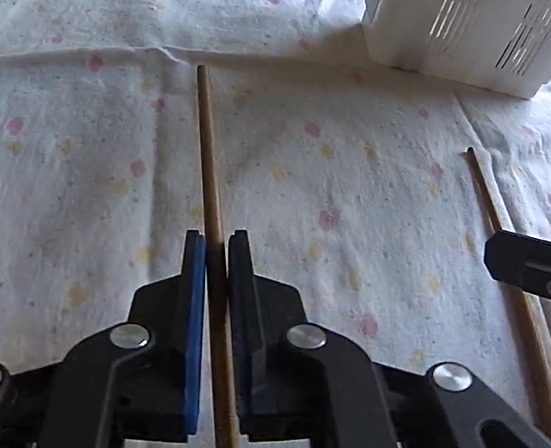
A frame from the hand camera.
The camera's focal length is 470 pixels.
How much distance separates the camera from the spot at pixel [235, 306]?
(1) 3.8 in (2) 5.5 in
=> (1) 3.8 in
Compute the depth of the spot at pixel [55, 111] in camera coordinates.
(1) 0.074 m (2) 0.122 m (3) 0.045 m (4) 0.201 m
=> (4) 0.201 m
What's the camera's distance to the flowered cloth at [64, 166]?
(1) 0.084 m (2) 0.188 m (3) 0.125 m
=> (2) 0.188 m
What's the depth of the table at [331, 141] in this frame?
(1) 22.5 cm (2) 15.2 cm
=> (1) 22.5 cm
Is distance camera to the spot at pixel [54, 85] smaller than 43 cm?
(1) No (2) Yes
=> (2) Yes
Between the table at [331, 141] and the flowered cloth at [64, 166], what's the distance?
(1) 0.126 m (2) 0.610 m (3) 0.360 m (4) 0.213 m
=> (1) 0.126 m
